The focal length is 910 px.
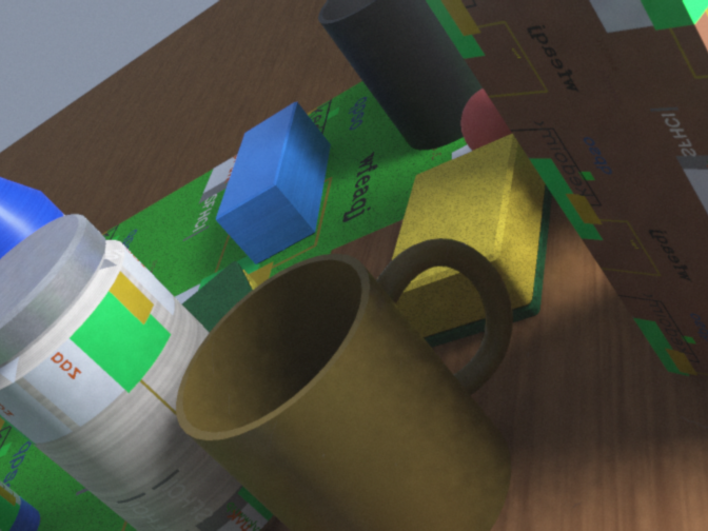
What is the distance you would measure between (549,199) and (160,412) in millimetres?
204

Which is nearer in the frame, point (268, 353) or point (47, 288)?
point (47, 288)

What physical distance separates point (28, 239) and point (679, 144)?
26.0cm

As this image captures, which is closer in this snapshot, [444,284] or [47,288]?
[47,288]

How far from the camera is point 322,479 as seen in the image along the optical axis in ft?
0.922

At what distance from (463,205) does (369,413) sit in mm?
150

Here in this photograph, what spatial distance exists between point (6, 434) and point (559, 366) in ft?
1.398

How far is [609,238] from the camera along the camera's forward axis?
10.77 inches

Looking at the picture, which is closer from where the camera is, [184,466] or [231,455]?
[231,455]

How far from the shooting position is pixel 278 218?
1.818 ft

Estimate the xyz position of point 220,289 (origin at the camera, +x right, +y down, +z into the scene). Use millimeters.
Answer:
(-76, 13, 518)

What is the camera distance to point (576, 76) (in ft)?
0.745

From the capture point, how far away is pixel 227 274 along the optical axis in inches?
20.75

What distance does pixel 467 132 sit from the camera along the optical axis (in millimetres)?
467

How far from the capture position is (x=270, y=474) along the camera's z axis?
11.10 inches

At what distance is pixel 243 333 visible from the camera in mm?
337

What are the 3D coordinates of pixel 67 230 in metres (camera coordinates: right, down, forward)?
(-0.109, -0.013, 0.346)
